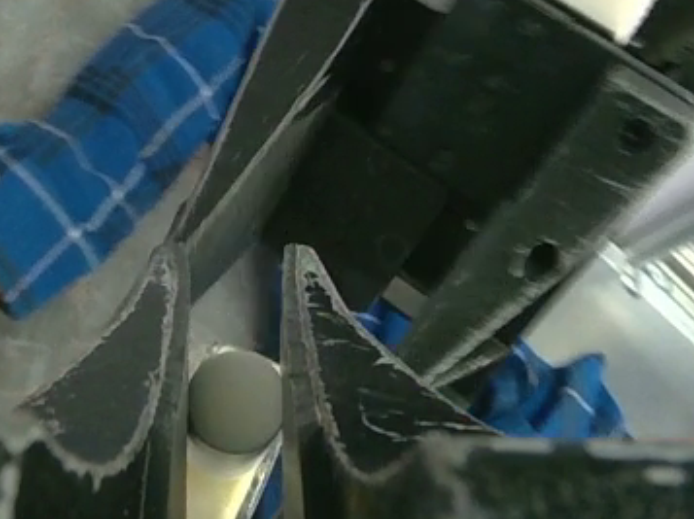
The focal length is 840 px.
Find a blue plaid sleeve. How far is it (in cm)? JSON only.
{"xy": [43, 191], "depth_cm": 40.0}
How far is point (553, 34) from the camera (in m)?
0.190
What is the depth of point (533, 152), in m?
0.199
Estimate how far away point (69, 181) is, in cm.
41.2
